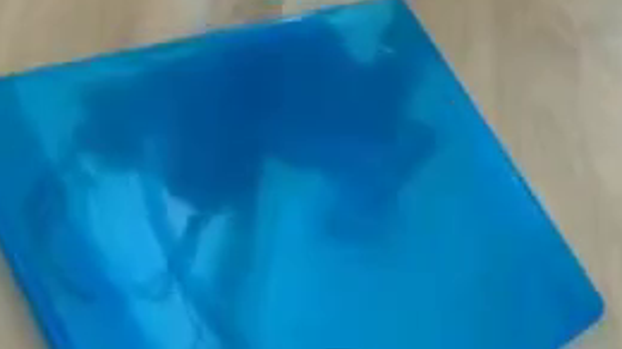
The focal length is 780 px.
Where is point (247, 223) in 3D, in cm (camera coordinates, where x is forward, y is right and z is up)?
(21.0, -1.7, -1.3)

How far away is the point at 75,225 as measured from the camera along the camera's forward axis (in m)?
0.185

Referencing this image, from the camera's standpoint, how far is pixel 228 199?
21.1cm

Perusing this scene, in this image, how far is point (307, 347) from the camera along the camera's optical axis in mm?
201

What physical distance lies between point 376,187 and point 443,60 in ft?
0.225

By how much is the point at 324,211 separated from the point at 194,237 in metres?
0.043

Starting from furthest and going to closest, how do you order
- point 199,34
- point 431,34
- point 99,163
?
1. point 431,34
2. point 199,34
3. point 99,163

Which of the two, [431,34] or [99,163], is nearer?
[99,163]

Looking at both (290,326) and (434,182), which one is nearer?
(290,326)

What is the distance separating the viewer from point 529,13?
346mm

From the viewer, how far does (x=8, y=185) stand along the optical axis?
0.182 meters

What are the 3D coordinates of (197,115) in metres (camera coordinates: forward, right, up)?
(0.219, -0.032, 0.016)

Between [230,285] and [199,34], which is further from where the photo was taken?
[199,34]

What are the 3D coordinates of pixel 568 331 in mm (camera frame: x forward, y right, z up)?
(255, 82, -51)

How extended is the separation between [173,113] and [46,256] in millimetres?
57

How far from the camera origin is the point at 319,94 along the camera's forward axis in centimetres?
24.8

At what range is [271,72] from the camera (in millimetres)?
242

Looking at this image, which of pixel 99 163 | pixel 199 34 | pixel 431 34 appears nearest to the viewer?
pixel 99 163

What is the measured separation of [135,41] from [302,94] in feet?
0.174

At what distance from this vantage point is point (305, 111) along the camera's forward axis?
241 millimetres

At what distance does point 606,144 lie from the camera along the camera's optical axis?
0.326 metres

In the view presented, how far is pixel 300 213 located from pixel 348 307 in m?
0.029

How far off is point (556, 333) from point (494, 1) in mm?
149
